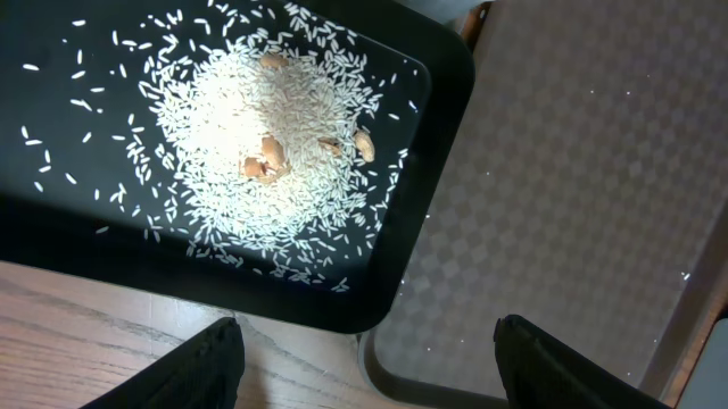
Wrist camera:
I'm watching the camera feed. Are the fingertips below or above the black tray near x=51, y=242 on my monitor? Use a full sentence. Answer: The fingertips appear below the black tray near x=51, y=242 in the picture.
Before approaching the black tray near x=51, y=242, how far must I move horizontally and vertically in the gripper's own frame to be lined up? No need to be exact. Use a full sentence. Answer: To center the black tray near x=51, y=242 on the tool axis, the gripper moves 0.17 meters left and 0.03 meters down.
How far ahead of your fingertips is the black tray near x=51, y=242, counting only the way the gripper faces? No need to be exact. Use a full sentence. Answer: The approach-axis offset between the TCP and the black tray near x=51, y=242 is 0.10 meters.
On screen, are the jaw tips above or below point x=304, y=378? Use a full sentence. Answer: In the image, the jaw tips are above point x=304, y=378.
